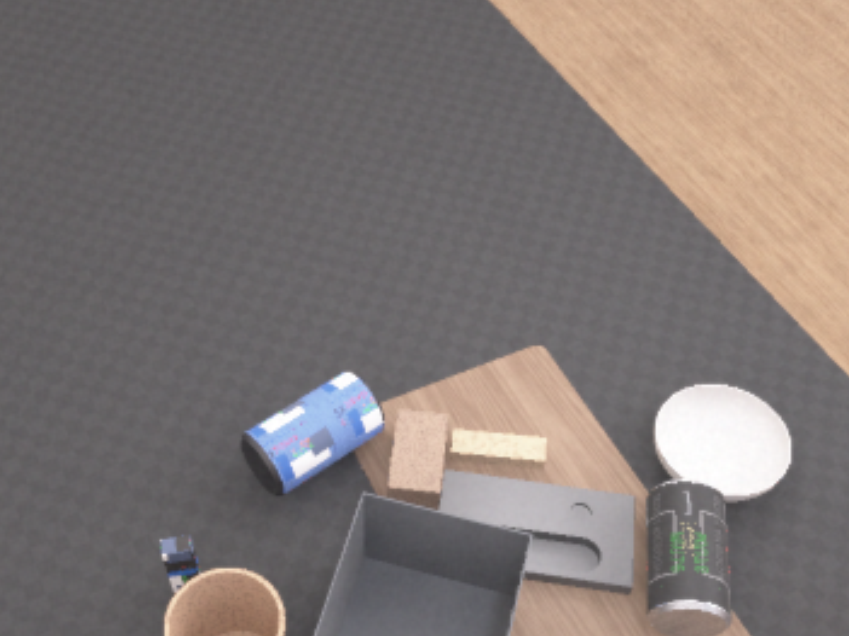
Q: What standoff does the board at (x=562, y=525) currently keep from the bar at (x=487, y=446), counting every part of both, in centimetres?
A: 2.0
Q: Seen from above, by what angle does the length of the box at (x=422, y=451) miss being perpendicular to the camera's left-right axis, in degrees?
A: 2
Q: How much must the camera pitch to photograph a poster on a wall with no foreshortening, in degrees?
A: 50
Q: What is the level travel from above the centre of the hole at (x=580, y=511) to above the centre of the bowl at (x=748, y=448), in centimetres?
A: 14.9
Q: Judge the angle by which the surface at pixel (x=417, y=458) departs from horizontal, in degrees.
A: 0
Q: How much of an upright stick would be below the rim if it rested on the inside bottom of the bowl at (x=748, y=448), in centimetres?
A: 3.5
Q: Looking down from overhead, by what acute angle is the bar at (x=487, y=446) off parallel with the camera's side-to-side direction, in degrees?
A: 5
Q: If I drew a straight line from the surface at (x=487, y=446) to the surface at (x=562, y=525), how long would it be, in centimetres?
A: 10.4
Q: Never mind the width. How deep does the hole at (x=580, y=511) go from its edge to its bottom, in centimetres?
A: 0.4
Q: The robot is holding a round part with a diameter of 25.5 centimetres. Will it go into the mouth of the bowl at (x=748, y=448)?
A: No.
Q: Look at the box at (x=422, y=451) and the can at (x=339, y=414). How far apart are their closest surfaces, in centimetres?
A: 1.1
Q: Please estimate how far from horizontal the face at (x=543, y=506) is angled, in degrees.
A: 0
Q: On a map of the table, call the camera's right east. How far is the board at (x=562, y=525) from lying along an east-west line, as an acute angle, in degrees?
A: 7
